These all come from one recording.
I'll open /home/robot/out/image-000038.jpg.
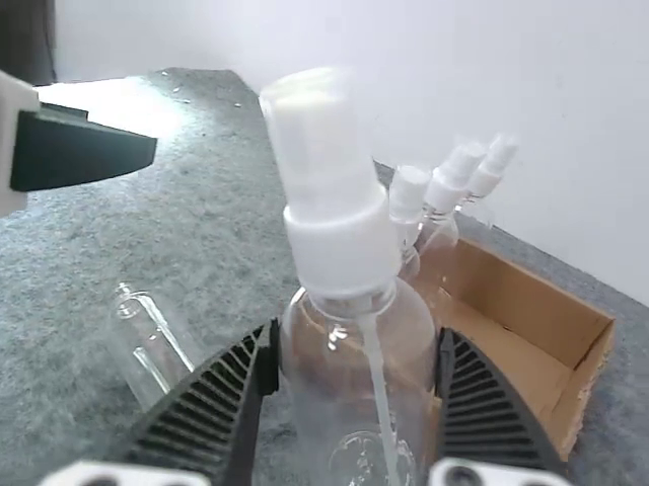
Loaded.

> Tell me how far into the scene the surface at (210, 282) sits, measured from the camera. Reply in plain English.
The estimated depth of the surface at (210, 282) from the camera is 0.319 metres.
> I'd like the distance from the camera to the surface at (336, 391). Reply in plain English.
From the lens, the surface at (336, 391) is about 0.117 metres away.
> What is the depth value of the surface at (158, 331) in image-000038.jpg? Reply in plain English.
The depth of the surface at (158, 331) in image-000038.jpg is 0.280 metres.
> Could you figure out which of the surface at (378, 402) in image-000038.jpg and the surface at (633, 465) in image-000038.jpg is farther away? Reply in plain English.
Of the surface at (378, 402) in image-000038.jpg and the surface at (633, 465) in image-000038.jpg, the one farther from the camera is the surface at (633, 465) in image-000038.jpg.
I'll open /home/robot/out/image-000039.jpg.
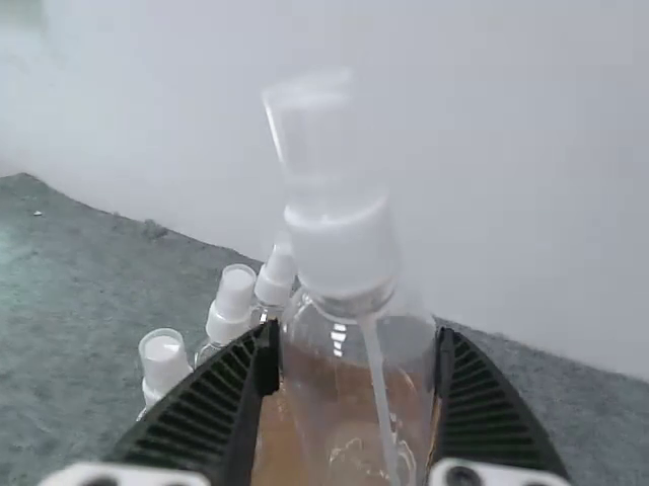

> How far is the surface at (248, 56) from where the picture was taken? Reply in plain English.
Measured from the camera, the surface at (248, 56) is 0.453 metres away.
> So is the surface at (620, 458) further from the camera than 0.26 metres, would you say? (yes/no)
Yes.
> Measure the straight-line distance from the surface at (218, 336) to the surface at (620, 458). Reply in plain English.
The surface at (218, 336) and the surface at (620, 458) are 0.324 metres apart.
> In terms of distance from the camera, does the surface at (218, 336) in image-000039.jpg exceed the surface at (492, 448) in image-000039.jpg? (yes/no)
Yes.
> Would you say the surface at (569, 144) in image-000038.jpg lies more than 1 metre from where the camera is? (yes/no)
No.
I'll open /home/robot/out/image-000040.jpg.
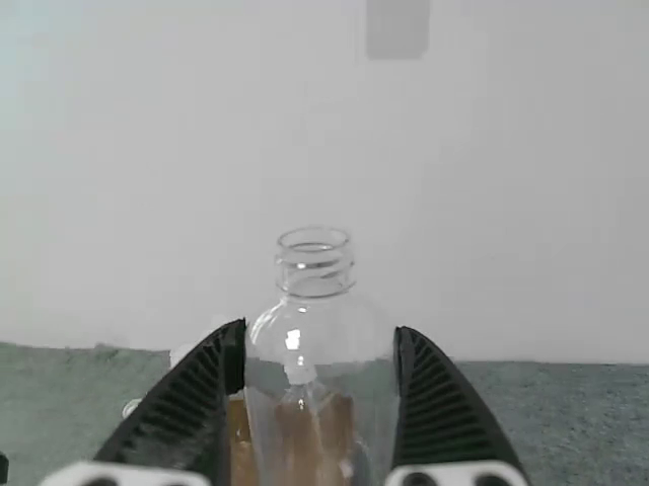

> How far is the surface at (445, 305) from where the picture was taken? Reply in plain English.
The depth of the surface at (445, 305) is 0.534 metres.
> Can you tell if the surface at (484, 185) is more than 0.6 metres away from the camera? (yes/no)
No.
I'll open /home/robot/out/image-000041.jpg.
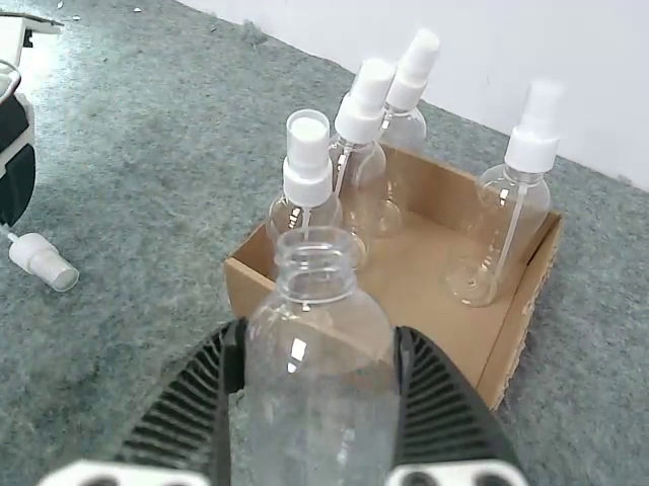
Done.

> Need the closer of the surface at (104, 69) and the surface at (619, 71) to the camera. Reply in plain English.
For the surface at (104, 69) versus the surface at (619, 71), closer to the camera is the surface at (619, 71).
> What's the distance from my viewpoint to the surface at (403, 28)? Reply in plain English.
The distance from the camera to the surface at (403, 28) is 0.512 metres.
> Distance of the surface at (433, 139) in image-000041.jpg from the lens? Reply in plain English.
The distance from the camera to the surface at (433, 139) in image-000041.jpg comes out to 0.518 metres.
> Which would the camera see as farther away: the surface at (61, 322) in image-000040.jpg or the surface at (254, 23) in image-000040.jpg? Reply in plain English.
Checking the surface at (61, 322) in image-000040.jpg against the surface at (254, 23) in image-000040.jpg, the farther from the camera turns out to be the surface at (61, 322) in image-000040.jpg.
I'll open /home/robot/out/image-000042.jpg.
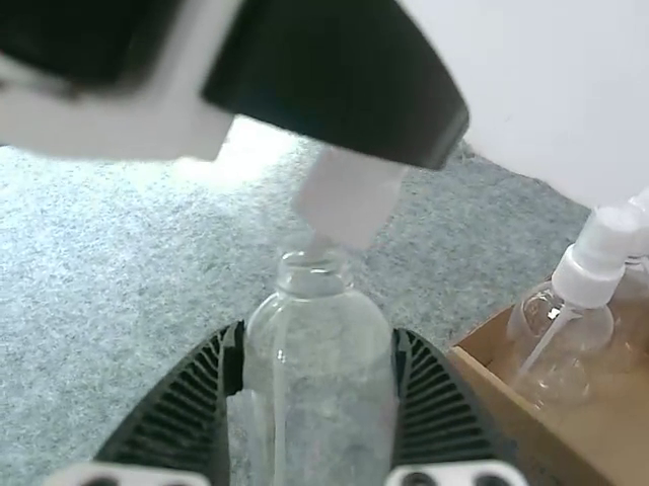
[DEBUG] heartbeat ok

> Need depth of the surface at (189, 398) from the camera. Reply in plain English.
Relative to the camera, the surface at (189, 398) sits at a depth of 0.100 metres.
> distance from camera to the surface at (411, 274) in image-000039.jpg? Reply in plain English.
The surface at (411, 274) in image-000039.jpg sits 0.522 metres from the camera.
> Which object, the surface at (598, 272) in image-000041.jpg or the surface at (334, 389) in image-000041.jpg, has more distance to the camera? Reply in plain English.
Between the surface at (334, 389) in image-000041.jpg and the surface at (598, 272) in image-000041.jpg, the one that lies farther from the camera is the surface at (598, 272) in image-000041.jpg.
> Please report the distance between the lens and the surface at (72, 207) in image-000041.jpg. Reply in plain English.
Relative to the camera, the surface at (72, 207) in image-000041.jpg sits at a depth of 0.391 metres.
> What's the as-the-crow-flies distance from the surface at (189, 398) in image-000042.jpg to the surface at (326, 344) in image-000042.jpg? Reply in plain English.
The surface at (326, 344) in image-000042.jpg lies at a distance from the surface at (189, 398) in image-000042.jpg of about 0.043 metres.
